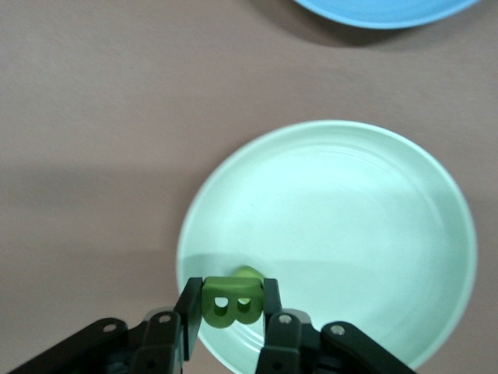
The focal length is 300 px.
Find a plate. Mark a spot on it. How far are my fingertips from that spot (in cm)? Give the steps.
Where the fingertips would meet: pixel (232, 304), depth: about 16.4 cm
Plate: pixel (338, 208), depth: about 20.6 cm
Ahead = object depth - fingertip depth = 20.6 - 16.4 = 4.2 cm
Right of the fingertips: about 7.0 cm
Down from the fingertips: about -5.0 cm
Distance = sqrt(ahead^2 + right^2 + down^2) = sqrt(4.2^2 + 7.0^2 + (-5.0)^2) = 9.6 cm
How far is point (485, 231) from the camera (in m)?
0.212
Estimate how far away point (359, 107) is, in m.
0.198
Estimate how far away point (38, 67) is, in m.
0.195
